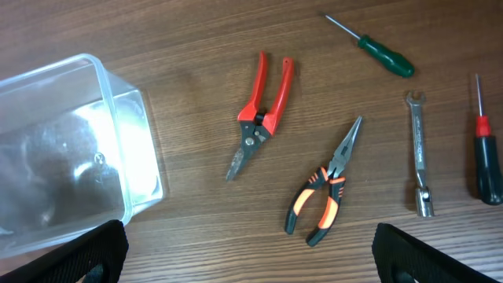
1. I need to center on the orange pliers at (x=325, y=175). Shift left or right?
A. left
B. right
B. right
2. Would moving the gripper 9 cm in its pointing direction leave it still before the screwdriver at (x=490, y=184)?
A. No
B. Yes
B. Yes
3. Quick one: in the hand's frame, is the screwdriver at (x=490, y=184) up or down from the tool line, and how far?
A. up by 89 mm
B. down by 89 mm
B. down by 89 mm
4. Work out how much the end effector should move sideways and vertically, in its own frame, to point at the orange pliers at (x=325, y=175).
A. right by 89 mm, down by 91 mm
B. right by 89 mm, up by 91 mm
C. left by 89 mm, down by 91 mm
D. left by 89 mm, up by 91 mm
A. right by 89 mm, down by 91 mm
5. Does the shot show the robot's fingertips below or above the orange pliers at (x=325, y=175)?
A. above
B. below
B. below
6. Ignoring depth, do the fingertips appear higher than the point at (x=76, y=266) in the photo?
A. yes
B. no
A. yes
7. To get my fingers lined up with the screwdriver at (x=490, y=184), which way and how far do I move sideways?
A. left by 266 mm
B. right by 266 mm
B. right by 266 mm
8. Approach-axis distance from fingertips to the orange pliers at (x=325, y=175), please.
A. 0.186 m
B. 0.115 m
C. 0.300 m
A. 0.186 m
